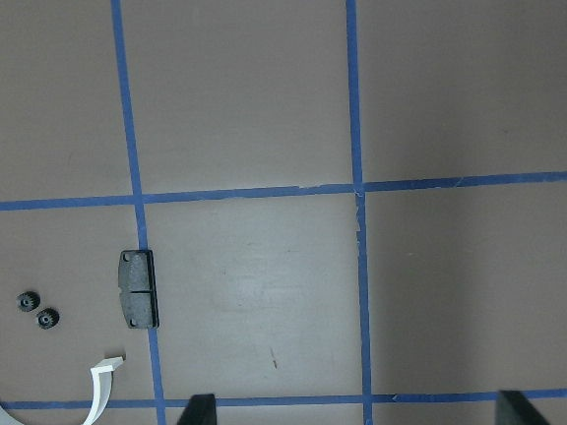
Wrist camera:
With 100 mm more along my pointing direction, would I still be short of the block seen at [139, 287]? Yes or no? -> Yes
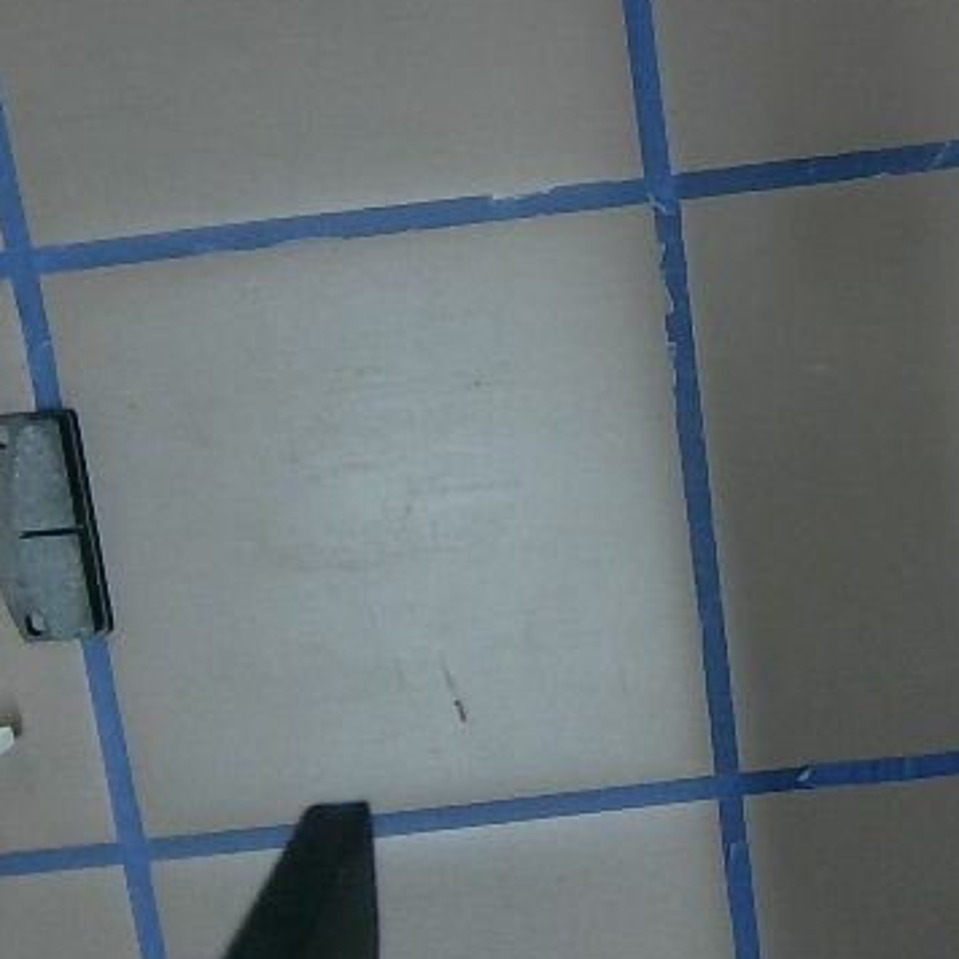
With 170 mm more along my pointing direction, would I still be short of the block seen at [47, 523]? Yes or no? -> Yes
